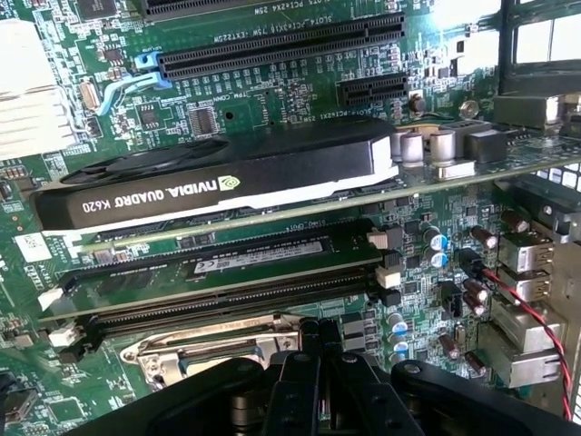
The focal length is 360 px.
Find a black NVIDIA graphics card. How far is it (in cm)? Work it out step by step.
Position in the image: (310, 161)
Edges: (33, 204), (390, 149)
Apparent span = sqrt((390 - 33)**2 + (204 - 149)**2) = 361 px
True span ~ 8.6 cm
Distance from the camera = focal length * true span / apparent span = 360 * 8.6 / 361 = 8.6 cm
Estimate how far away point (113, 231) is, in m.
0.09
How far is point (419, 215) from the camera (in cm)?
16.7
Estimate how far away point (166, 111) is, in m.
0.14
